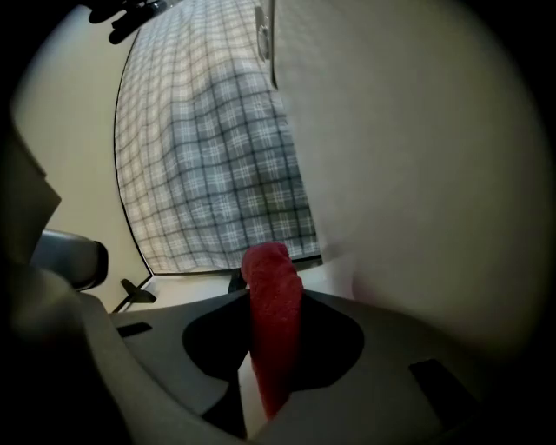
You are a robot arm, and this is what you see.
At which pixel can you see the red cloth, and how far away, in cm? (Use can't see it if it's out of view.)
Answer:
273,314, 7.4 centimeters
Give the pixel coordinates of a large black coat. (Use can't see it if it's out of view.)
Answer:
can't see it
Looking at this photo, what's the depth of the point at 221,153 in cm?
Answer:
30.5 centimeters
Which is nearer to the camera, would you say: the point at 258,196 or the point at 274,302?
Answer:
the point at 274,302
